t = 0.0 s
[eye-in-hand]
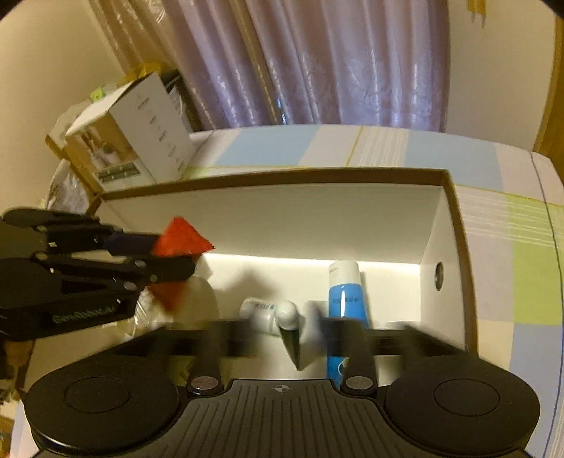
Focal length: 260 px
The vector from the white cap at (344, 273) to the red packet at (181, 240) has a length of 13.6 cm.
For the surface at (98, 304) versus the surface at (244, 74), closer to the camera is the surface at (98, 304).
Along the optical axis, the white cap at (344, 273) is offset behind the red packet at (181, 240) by 3.2 cm.
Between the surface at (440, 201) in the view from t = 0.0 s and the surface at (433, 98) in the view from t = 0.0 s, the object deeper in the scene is the surface at (433, 98) in the view from t = 0.0 s.
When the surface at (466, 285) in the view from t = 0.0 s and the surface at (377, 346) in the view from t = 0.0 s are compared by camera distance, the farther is the surface at (466, 285) in the view from t = 0.0 s.
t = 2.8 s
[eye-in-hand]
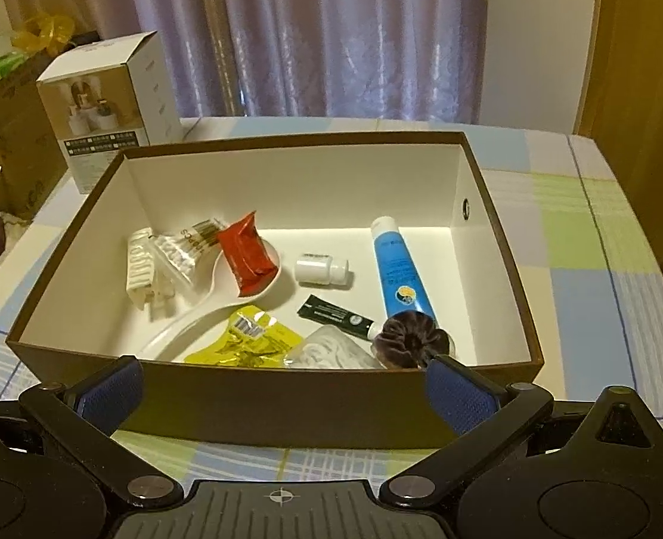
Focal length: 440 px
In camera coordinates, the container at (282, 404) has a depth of 25.9 cm.
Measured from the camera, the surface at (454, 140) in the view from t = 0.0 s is 31.9 cm away.
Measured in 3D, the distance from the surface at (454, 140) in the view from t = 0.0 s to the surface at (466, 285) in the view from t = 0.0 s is 33.0 cm.
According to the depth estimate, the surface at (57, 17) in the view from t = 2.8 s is 119.6 cm from the camera.
